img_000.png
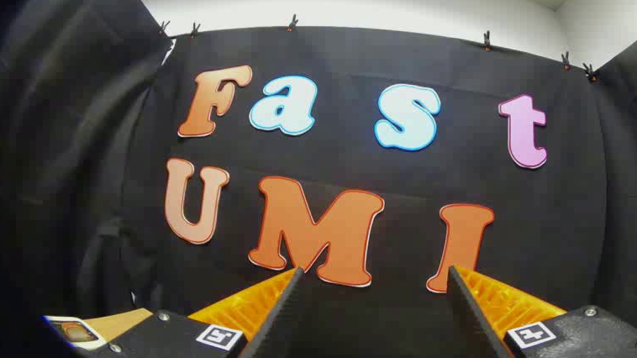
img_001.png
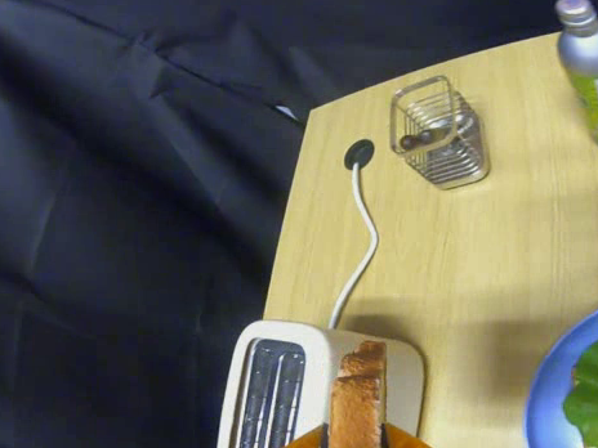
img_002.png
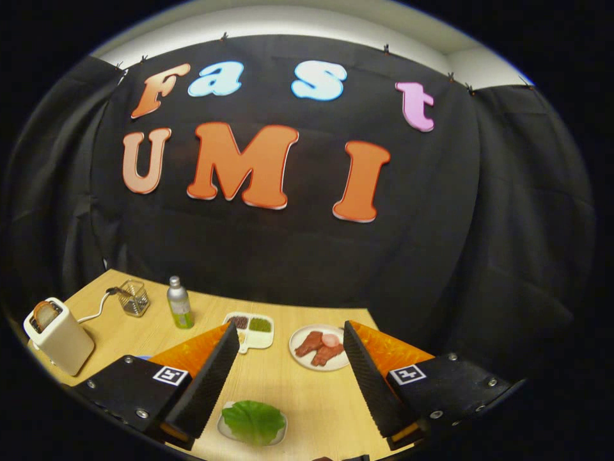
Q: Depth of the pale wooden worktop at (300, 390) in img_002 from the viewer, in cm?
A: 34.1
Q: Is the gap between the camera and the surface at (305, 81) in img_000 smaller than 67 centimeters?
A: no
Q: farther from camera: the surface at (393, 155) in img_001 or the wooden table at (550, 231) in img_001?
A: surface at (393, 155) in img_001
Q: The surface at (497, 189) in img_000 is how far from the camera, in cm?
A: 67.5
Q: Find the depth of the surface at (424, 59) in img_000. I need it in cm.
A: 85.6
